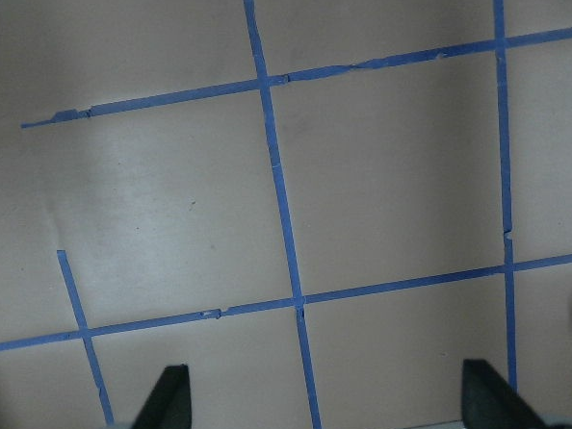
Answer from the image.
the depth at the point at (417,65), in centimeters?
44.3
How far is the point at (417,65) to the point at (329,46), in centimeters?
8.9
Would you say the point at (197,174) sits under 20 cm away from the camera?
No
